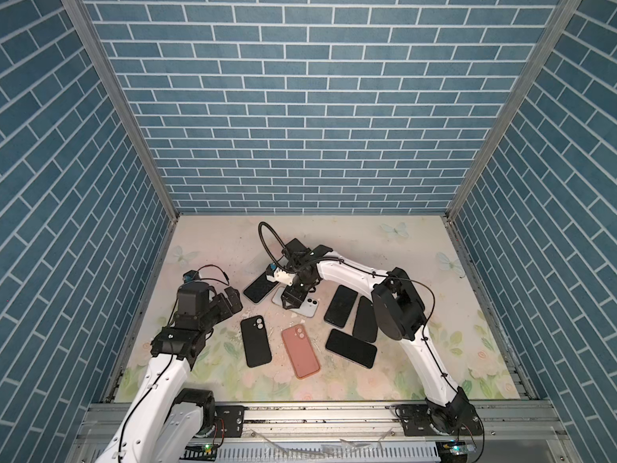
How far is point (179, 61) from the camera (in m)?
0.818
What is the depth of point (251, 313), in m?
0.951
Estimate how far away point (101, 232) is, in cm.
81.7
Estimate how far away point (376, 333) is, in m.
0.903
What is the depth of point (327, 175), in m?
1.114
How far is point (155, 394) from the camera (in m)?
0.475
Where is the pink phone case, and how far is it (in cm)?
(305, 363), 85.0 cm
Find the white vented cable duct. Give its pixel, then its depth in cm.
(222, 452), 71.4 cm
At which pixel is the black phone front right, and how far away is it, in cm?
(360, 352), 87.0 cm
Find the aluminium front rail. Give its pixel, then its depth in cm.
(100, 422), 76.2 cm
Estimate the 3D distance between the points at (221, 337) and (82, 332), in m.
0.356
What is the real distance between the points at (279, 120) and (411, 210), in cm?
68.6
